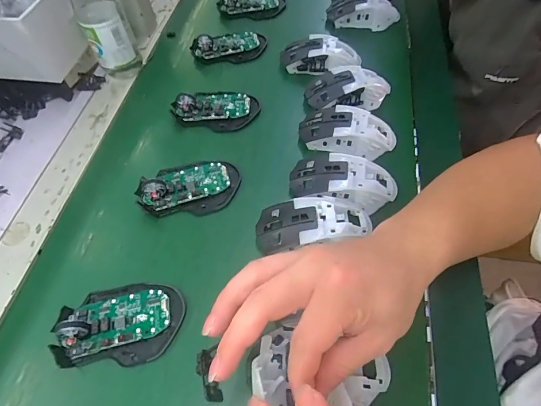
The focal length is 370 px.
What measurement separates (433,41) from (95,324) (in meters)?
0.598

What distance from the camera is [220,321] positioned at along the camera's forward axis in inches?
9.19

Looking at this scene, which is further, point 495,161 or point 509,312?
point 509,312

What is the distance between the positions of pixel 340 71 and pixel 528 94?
0.923 feet

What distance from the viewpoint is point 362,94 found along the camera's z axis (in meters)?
0.474

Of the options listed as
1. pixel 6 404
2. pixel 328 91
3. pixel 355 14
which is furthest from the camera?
pixel 355 14

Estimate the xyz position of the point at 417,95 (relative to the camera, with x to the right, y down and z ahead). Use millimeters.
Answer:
(227, -166, 565)

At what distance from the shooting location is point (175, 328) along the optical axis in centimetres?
34.1

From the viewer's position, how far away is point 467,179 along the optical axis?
0.334 m

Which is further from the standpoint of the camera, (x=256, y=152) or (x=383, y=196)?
(x=256, y=152)

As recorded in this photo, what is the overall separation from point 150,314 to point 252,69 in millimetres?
370

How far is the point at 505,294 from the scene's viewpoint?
0.455m

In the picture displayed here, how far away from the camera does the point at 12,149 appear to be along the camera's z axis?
1.584ft

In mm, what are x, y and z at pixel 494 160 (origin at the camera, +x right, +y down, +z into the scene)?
(211, -40, 344)

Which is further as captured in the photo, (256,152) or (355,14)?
(355,14)

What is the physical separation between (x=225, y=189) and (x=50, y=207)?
0.208m

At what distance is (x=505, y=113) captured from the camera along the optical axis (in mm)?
552

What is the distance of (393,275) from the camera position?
0.744 ft

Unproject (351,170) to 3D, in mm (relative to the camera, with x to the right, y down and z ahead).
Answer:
(88, -35, 395)

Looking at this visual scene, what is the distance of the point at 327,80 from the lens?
479 mm

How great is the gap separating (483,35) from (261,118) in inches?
12.78

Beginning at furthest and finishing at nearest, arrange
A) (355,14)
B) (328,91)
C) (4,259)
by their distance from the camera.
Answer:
(355,14) > (328,91) > (4,259)

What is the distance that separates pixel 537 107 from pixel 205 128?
483mm
